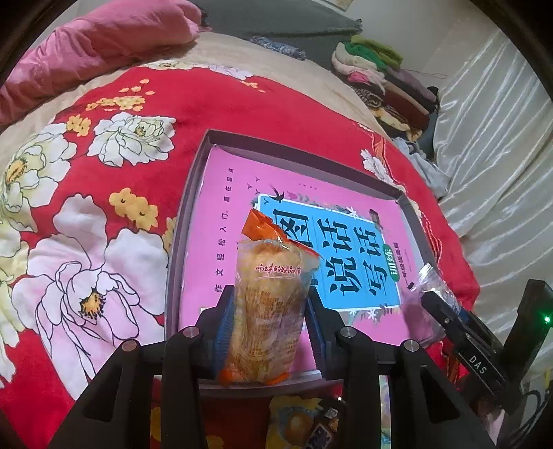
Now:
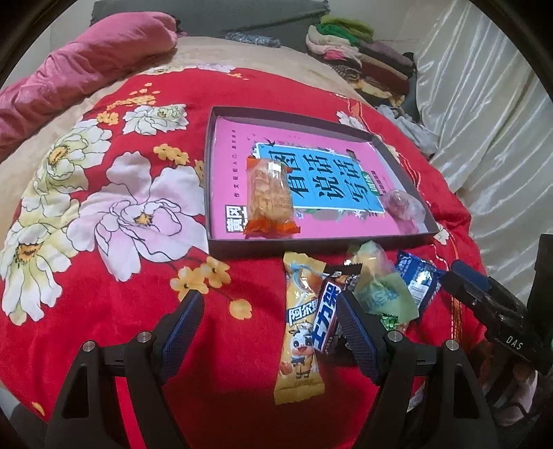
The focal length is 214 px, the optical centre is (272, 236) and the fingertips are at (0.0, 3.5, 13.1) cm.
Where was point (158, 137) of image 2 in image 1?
[123, 173]
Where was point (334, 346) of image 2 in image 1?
out of view
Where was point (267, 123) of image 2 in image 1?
[277, 162]
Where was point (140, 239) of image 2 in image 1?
[85, 351]
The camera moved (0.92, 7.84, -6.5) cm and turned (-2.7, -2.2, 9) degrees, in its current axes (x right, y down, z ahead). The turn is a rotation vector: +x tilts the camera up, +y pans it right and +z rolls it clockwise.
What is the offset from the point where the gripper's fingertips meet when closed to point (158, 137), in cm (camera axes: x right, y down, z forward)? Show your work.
Same point in image 1: (123, 173)
Lens distortion: too large to triangulate
Estimated depth ≈ 20.7 cm
Right of the camera ≈ -13.5 cm
Down from the camera ≈ -11.7 cm
From the fingertips = (right, down, depth) - fingertips = (-13.5, -11.7, 20.7) - (0.0, 3.5, 13.1) = (-13.5, -15.2, 7.6) cm
Between the fingers? no
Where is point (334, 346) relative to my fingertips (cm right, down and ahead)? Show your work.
Same point in image 1: out of view, so can't triangulate
Estimated depth ≈ 14.0 cm
Right of the camera ≈ 4.7 cm
Down from the camera ≈ 8.3 cm
From the fingertips = (right, down, depth) - fingertips = (4.7, 8.3, 14.0) - (0.0, 3.5, 13.1) = (4.7, 4.8, 0.9) cm
Between the fingers? no
